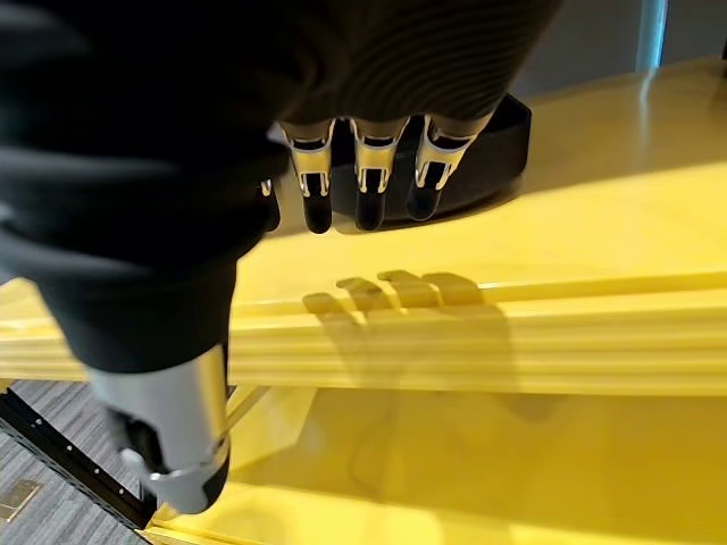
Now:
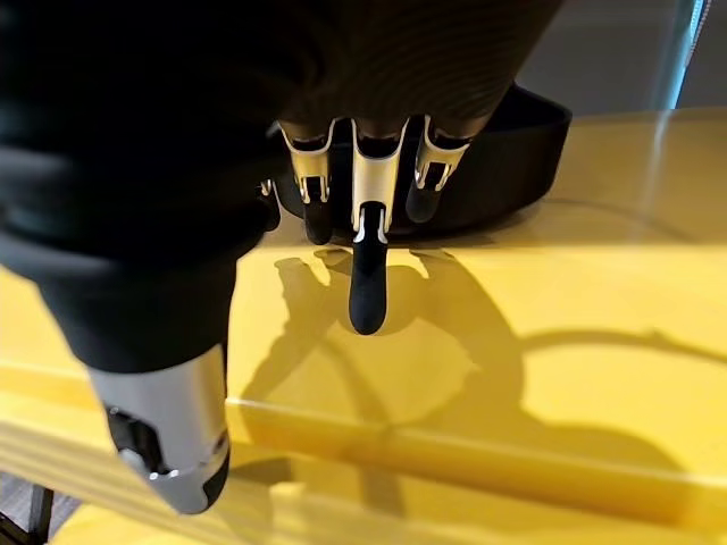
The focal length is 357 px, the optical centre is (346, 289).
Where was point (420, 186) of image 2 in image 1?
on the gripper
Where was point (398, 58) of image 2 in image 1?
on the gripper
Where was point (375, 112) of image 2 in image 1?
on the gripper
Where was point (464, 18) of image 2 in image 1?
on the gripper
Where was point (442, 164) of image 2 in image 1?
on the gripper
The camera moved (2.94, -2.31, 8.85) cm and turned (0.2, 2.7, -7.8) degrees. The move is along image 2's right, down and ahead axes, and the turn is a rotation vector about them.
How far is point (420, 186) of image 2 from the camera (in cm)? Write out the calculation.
Match in image 1: it moves with the camera, so can't triangulate
Depth by eye ≈ 14.2 cm
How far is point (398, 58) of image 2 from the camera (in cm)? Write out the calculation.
Match in image 1: it moves with the camera, so can't triangulate
Depth by eye ≈ 6.3 cm
